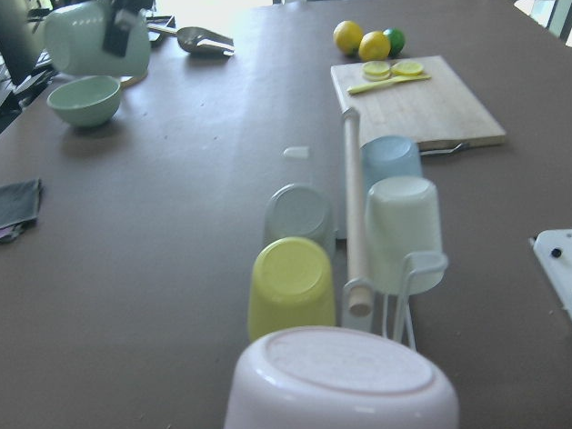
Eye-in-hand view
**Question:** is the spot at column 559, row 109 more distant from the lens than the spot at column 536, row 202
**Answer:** yes

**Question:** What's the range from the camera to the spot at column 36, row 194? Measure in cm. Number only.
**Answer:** 67.1

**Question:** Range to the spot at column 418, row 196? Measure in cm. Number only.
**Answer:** 36.4

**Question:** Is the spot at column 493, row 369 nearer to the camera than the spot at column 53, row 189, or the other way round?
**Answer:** spot at column 493, row 369

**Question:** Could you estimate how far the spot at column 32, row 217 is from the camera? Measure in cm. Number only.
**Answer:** 62.9

